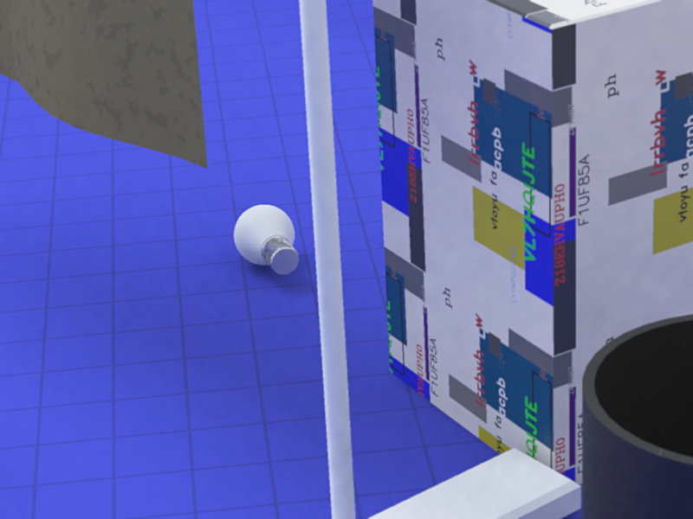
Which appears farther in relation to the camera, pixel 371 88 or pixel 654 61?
pixel 371 88

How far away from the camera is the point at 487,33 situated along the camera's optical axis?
1.908ft

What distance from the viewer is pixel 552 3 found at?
1.867 feet

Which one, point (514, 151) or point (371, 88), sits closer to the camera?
point (514, 151)

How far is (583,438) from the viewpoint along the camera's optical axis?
0.50 metres

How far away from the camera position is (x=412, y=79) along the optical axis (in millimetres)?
627

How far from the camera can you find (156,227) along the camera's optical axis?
81.7 cm

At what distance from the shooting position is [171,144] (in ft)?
1.85

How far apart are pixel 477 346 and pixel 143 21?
0.16m

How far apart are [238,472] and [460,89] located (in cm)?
14.6

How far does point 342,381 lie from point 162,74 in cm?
10.0

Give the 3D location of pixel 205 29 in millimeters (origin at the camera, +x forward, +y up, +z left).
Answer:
(1039, 121, 74)

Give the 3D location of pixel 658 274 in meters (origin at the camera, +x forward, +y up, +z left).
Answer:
(0.609, -0.005, -0.096)

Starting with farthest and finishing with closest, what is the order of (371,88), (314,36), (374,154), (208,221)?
(371,88) > (374,154) > (208,221) > (314,36)

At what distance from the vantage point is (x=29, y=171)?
0.88 meters

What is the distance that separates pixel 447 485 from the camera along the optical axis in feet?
1.99

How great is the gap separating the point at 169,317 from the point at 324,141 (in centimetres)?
24.6
